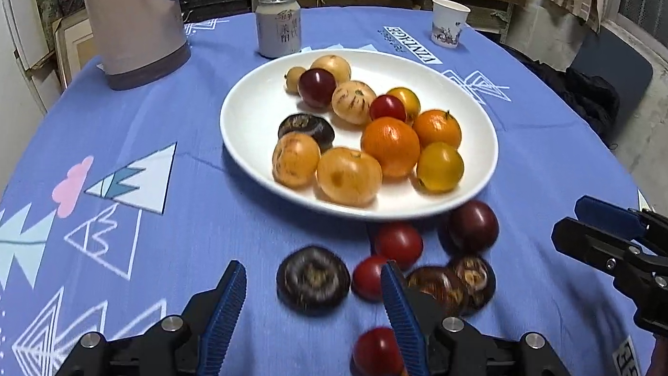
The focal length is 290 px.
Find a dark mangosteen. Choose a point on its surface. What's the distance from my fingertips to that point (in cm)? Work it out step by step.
Where the fingertips would meet: pixel (313, 268), depth ≈ 13.1 cm
Dark mangosteen: pixel (313, 286), depth ≈ 16.3 cm
Forward = object depth − fingertip depth = 16.3 − 13.1 = 3.2 cm
Right of the fingertips ≈ 0.0 cm
Down from the fingertips ≈ 1.9 cm
Distance = √(forward² + right² + down²) = √(3.2² + 0.0² + 1.9²) = 3.7 cm
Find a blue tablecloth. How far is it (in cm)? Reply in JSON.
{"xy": [227, 192], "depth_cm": 23.4}
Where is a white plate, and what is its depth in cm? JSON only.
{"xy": [246, 115], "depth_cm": 27.1}
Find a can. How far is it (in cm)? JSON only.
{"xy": [278, 26], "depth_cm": 36.1}
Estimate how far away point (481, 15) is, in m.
1.181
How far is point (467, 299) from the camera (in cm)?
14.5
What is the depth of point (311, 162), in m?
0.203
